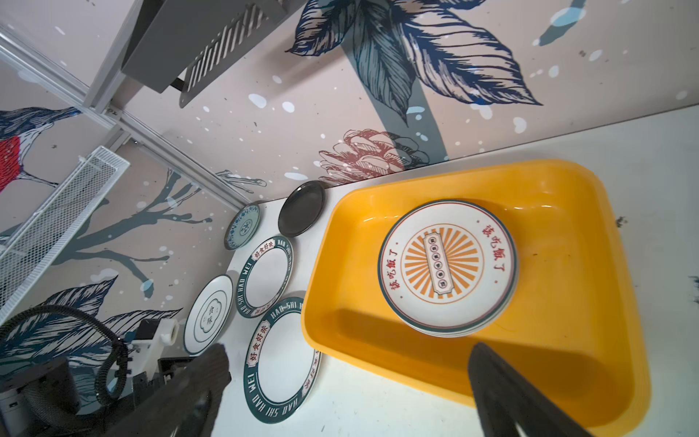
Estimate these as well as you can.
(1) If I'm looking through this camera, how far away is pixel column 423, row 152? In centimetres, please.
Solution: around 47.2 centimetres
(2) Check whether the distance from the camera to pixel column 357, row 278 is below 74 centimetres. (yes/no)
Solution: yes
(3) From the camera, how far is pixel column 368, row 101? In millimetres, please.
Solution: around 418 millimetres
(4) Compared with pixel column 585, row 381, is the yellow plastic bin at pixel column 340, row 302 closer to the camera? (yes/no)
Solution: no
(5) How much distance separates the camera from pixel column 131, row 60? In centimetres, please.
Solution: around 23.5 centimetres
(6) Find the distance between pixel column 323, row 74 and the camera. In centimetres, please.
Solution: around 39.7 centimetres
